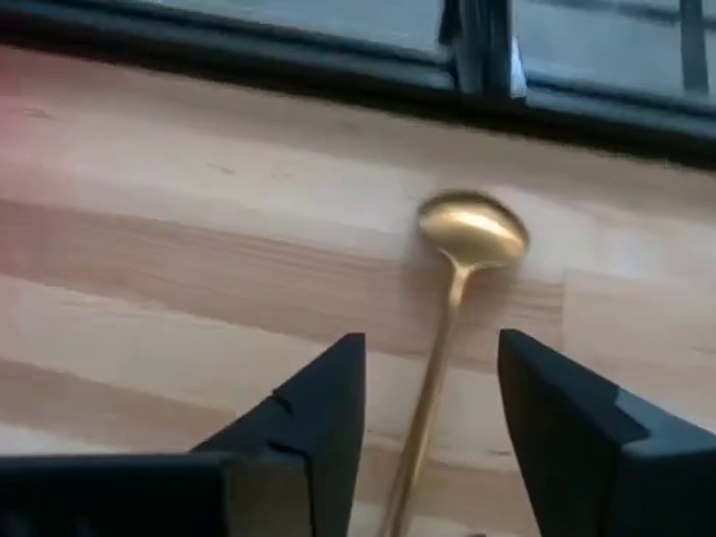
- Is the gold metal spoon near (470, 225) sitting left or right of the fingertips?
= right
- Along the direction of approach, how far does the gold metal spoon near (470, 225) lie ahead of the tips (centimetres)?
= 7.7
